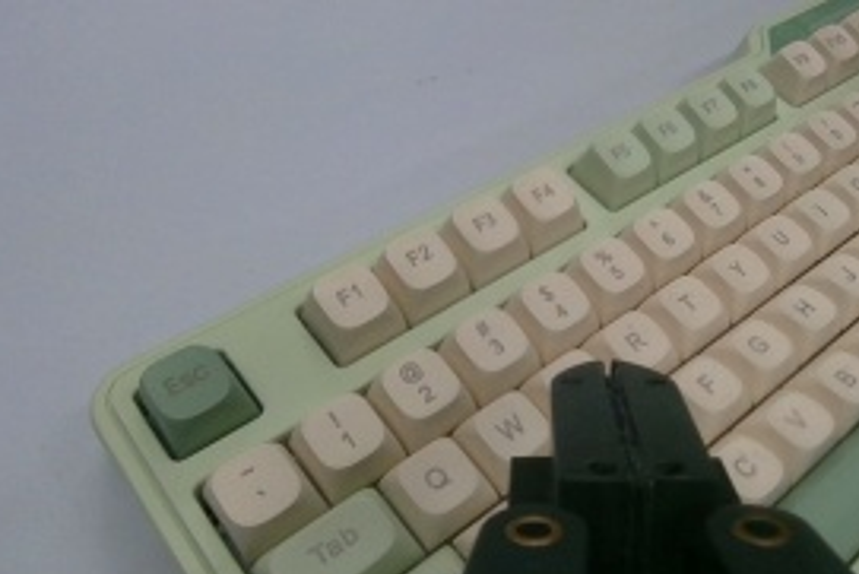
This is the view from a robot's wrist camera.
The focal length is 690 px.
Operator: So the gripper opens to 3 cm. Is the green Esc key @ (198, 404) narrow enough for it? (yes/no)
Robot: yes
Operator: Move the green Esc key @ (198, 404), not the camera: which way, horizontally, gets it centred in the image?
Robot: right
